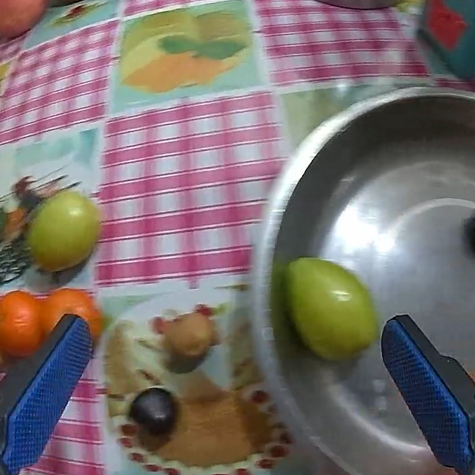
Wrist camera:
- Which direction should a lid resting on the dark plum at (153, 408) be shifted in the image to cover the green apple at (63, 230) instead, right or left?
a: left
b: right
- a: left
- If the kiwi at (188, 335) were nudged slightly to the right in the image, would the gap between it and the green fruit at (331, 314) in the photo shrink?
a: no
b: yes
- b: yes
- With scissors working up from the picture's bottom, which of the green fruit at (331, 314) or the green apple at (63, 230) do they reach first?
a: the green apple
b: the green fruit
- b: the green fruit
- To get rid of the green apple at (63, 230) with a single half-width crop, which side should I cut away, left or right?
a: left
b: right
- a: left
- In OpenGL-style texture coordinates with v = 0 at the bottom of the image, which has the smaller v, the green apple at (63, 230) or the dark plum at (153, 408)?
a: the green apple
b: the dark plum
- b: the dark plum
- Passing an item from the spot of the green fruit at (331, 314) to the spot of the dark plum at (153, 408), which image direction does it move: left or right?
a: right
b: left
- b: left
